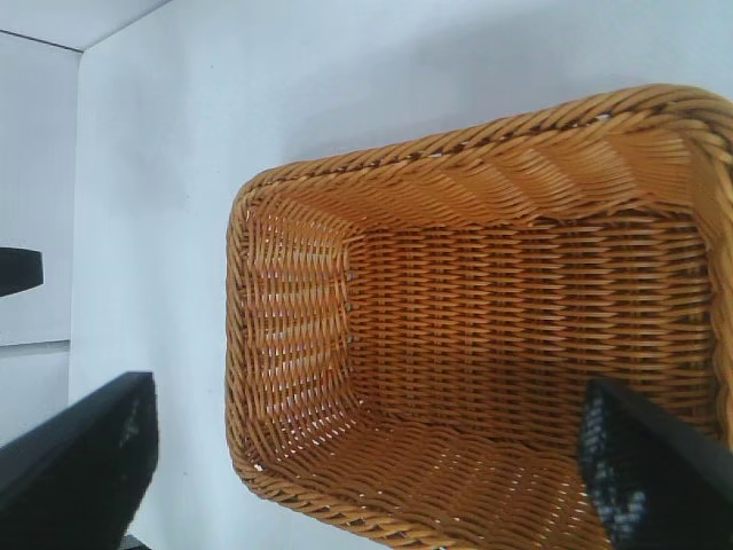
- ok so the spot at (266, 264) and the spot at (167, 202), which one is further away from the camera in this shot
Return JSON.
- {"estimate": "spot at (167, 202)"}
- Say whether the spot at (154, 504) sits closer to the lens than the spot at (275, 240) does. Return JSON.
- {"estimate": false}
- In terms of depth, which comes first from the camera: the spot at (394, 431) or the spot at (362, 502)? Return JSON.
- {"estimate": "spot at (362, 502)"}
- What distance is the spot at (281, 343) from the camera at? I need it in cm. Return JSON.
- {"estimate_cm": 37.2}
- dist the spot at (394, 431) to the spot at (167, 202)? I need it in cm. Return JSON.
- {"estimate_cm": 33.9}
